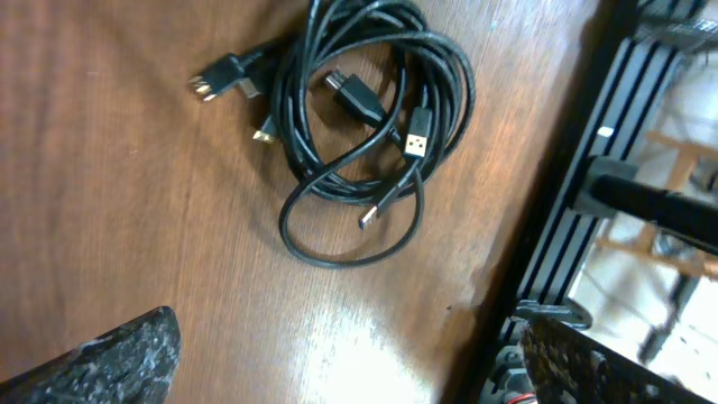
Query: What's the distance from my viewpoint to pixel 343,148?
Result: 9.4 inches
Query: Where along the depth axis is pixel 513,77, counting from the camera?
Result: 10.0 inches
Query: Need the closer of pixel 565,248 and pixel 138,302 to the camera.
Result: pixel 138,302
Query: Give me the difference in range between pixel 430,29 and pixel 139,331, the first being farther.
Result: 5.8 inches
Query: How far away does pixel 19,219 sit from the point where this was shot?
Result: 7.9 inches
